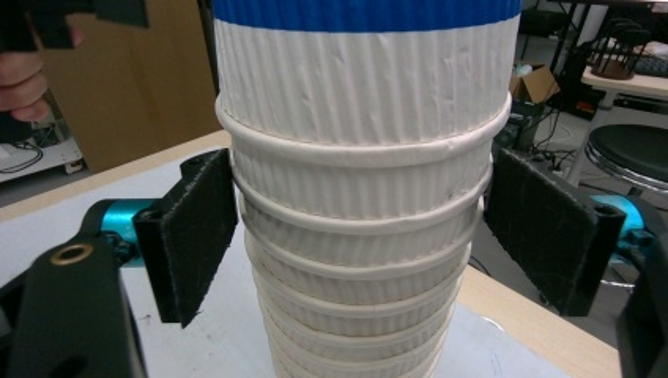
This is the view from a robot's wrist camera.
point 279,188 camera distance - 0.076 m
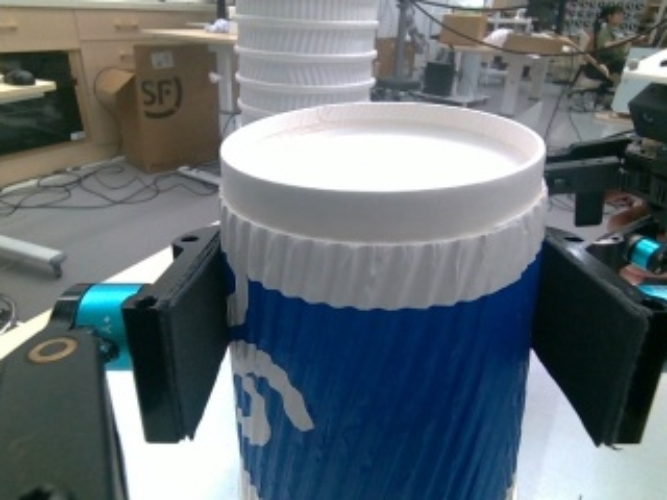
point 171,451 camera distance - 0.293 m
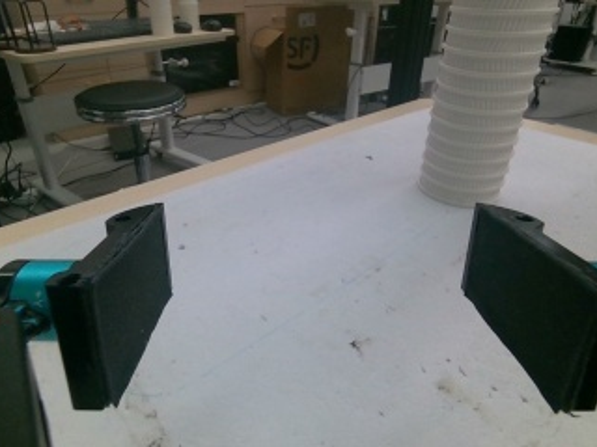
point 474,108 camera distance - 0.339 m
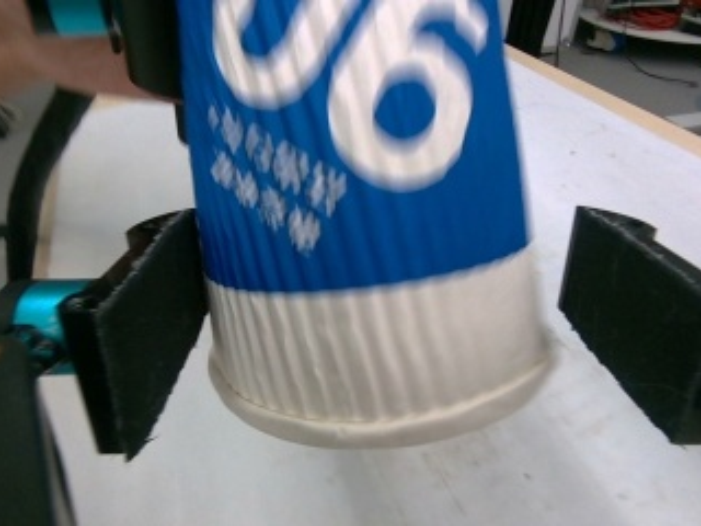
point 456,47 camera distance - 0.084 m
